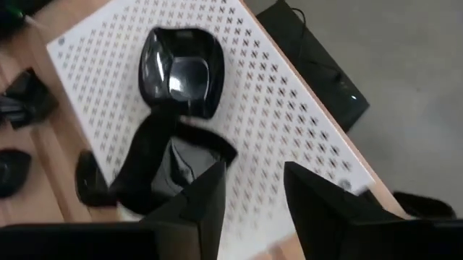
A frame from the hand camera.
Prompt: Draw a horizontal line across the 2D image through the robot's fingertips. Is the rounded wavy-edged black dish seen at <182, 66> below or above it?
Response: above

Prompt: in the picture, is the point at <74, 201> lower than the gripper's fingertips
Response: yes

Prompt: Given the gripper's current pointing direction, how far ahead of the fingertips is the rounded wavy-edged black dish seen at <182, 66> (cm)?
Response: roughly 12.6 centimeters

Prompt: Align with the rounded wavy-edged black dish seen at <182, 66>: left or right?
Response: left

